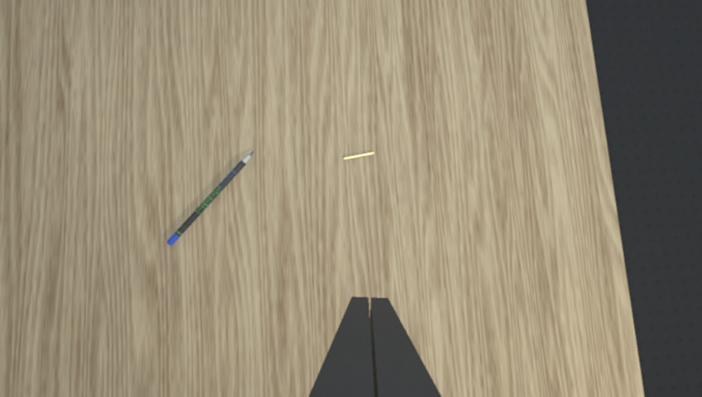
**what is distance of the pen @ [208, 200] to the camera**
363 millimetres.

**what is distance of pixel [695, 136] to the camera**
1256 millimetres.

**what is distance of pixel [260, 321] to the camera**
360 millimetres.

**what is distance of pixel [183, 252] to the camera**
361 millimetres.

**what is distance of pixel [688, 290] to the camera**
1181 millimetres.

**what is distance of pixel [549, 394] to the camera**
377 millimetres.

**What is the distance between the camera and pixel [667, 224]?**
1204 millimetres.

